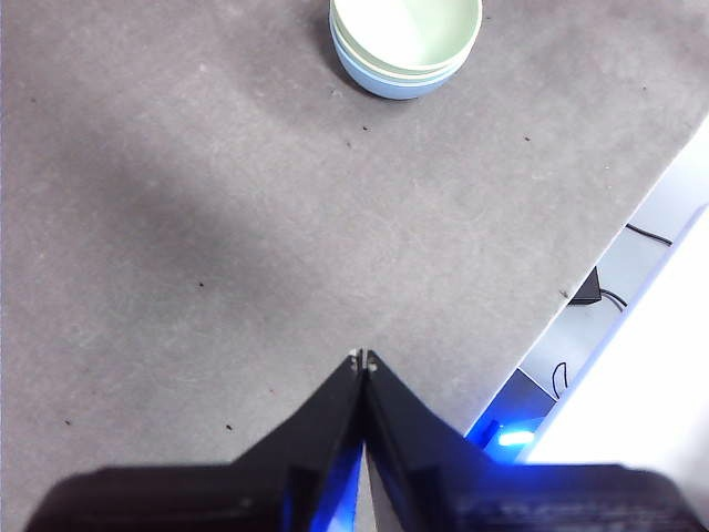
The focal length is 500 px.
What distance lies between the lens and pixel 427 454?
3.18 inches

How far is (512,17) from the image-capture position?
1.846 feet

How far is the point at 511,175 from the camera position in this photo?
506 mm

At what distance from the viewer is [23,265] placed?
0.430m

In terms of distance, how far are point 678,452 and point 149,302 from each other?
19.28 inches

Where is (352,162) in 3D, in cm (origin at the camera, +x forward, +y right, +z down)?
(49.0, -1.0, -10.2)

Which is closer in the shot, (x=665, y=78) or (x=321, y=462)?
(x=321, y=462)

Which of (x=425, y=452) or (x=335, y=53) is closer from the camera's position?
(x=425, y=452)

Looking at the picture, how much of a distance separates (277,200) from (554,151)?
28.7 cm

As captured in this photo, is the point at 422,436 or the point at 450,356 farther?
the point at 450,356

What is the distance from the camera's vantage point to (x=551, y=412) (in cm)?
47.2

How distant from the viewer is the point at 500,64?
0.543 m

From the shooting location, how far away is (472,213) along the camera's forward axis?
489 millimetres

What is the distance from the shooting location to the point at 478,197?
49.5 cm

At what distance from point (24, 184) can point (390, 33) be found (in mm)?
377

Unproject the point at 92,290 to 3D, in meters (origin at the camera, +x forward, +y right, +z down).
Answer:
(0.429, -0.229, 0.020)

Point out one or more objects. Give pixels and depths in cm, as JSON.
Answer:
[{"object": "stacked bowls", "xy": [407, 45], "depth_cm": 52.4}]

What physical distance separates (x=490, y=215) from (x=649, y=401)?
22.5 centimetres
